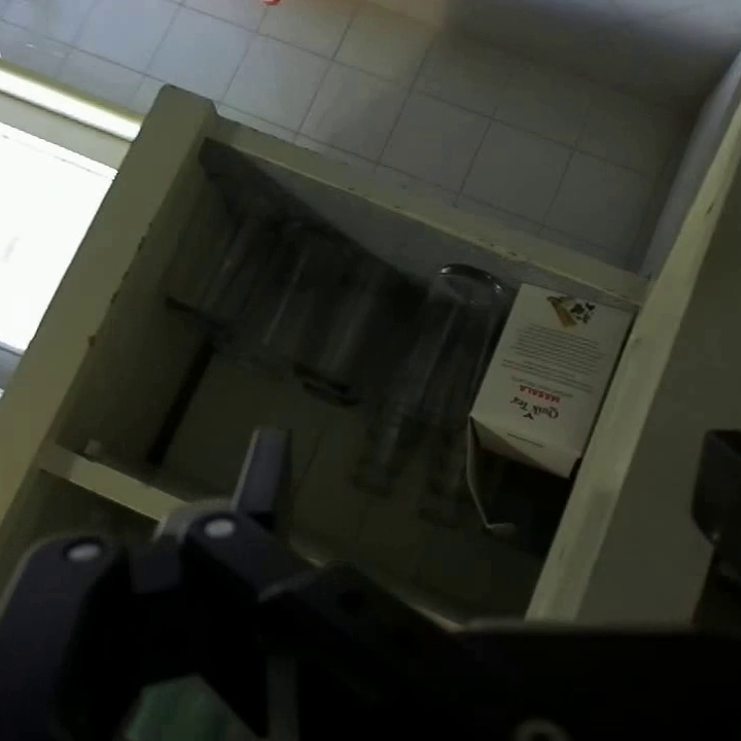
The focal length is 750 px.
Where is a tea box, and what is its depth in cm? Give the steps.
Location: (559, 361)
Opposite edges: (517, 458), (577, 298)
Span in the image = sqrt((577 - 517)^2 + (458 - 298)^2) = 171 px
Actual span ≈ 14.2 cm
Depth = focal length * actual span / span in the image = 750 * 14.2 / 171 = 62.3 cm
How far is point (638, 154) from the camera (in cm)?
92.4
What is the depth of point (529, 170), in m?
0.926
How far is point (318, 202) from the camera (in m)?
0.663
